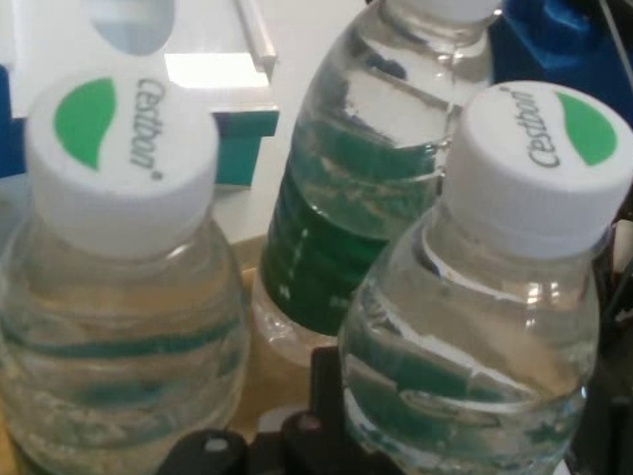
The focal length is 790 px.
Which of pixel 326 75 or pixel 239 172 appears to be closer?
pixel 326 75

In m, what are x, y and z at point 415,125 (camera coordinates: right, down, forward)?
(0.028, -0.032, 0.226)

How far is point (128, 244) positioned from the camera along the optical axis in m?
0.136

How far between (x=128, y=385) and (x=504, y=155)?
0.087 meters

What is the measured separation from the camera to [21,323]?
156 mm

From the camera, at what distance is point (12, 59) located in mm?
295

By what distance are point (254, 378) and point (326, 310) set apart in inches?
2.11

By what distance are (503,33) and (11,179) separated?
2.579 feet

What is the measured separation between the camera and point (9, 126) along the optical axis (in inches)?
12.52

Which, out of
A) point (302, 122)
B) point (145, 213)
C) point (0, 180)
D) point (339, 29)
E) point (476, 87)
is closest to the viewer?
point (145, 213)

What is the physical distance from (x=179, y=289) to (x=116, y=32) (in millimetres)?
314

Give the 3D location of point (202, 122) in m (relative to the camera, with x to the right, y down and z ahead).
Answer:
(-0.020, -0.020, 0.141)

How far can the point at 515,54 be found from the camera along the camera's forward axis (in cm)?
99.1

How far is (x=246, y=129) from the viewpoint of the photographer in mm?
322

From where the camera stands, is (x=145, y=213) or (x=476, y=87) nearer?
(x=145, y=213)

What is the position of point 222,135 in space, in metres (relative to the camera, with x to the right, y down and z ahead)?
(-0.038, -0.041, 0.321)

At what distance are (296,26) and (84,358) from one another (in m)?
0.354

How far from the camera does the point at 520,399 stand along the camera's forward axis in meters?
0.152

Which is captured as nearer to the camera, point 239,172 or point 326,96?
point 326,96

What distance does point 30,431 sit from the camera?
0.574ft

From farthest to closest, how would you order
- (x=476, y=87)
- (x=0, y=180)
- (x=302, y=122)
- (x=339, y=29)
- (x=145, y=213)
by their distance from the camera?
(x=339, y=29)
(x=0, y=180)
(x=302, y=122)
(x=476, y=87)
(x=145, y=213)

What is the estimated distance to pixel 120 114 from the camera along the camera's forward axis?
136mm
